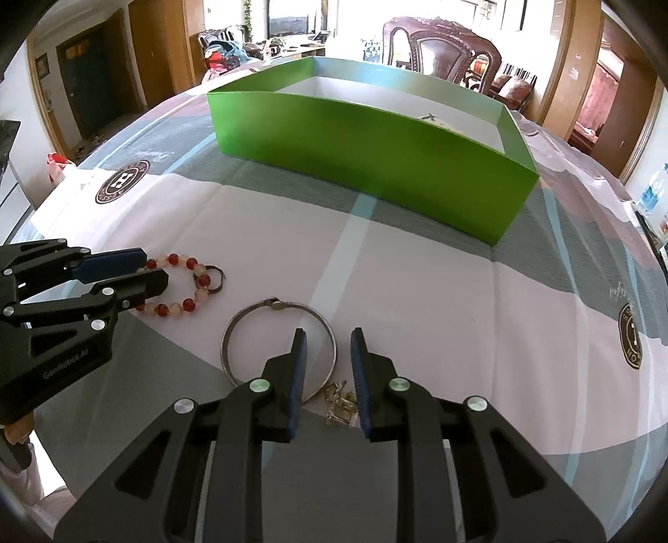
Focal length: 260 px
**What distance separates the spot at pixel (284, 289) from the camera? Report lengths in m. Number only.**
0.147

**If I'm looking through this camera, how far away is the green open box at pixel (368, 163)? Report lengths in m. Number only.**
0.173

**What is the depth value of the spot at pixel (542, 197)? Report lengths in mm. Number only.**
223

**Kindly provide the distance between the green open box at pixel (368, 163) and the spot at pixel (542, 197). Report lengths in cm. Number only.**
23.6

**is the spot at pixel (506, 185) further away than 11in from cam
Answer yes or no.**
No.

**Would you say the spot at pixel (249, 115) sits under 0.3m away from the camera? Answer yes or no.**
Yes.

